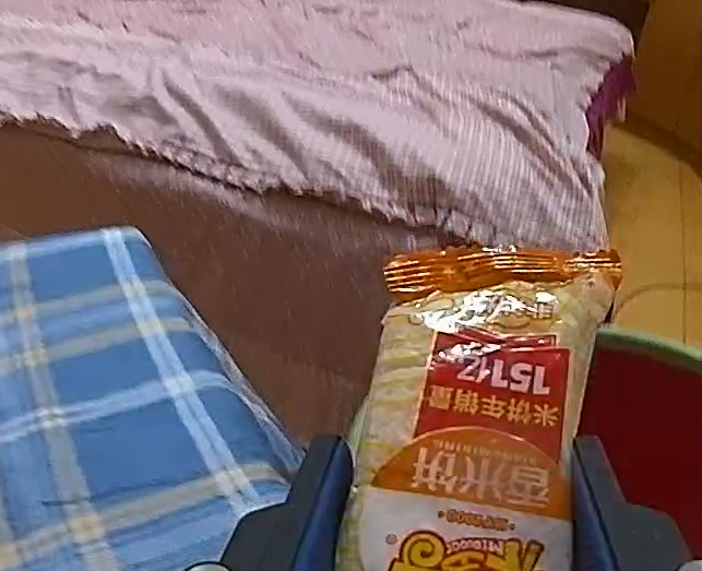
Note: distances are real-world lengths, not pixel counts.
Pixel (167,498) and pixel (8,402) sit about 0.099 m from each other.
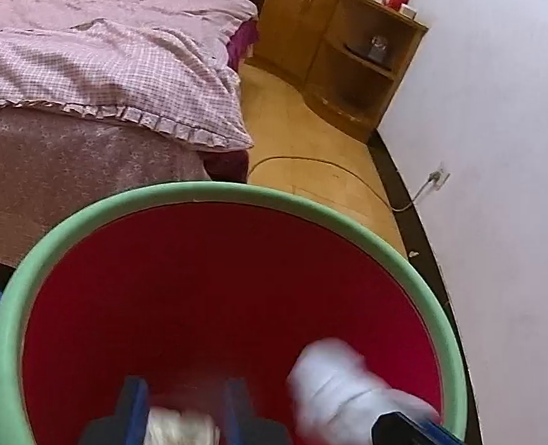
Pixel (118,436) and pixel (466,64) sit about 1.772 m from each other.
